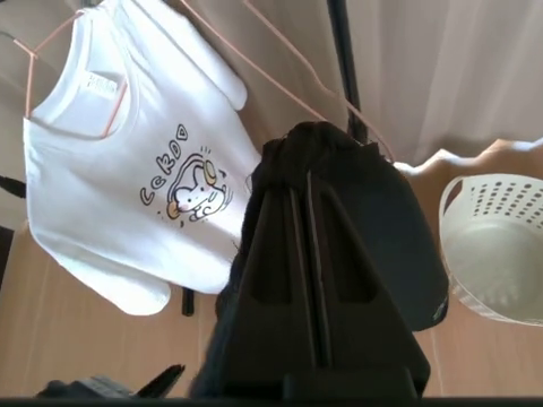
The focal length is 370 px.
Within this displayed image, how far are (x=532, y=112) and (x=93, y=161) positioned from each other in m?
1.176

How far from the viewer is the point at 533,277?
106.1 cm

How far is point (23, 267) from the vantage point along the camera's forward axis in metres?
1.645

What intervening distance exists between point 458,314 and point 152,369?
1070mm

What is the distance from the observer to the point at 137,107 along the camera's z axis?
584mm

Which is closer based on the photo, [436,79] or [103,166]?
[103,166]

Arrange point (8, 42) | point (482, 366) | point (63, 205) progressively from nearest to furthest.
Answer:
point (63, 205)
point (8, 42)
point (482, 366)

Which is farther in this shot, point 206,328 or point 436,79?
point 206,328

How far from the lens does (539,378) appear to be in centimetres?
103.6

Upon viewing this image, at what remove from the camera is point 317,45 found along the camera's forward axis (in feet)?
2.688

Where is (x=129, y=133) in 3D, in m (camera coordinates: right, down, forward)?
(-0.225, -0.111, 0.581)

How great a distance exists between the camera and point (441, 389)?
107.5cm

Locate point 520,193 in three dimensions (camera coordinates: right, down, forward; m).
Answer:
(0.673, -0.026, 0.988)

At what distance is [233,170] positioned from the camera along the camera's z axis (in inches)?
34.67

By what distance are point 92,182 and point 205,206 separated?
303 millimetres

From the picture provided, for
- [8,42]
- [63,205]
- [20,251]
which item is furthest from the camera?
[20,251]

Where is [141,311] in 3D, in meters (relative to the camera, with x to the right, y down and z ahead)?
(-0.226, 0.188, 0.638)

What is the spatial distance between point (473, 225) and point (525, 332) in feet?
1.132

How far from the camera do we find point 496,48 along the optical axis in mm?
856

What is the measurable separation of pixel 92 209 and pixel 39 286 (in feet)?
4.360

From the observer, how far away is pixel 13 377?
145.8 cm

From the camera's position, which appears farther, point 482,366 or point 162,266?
point 482,366

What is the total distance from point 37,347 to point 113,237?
1.263 meters
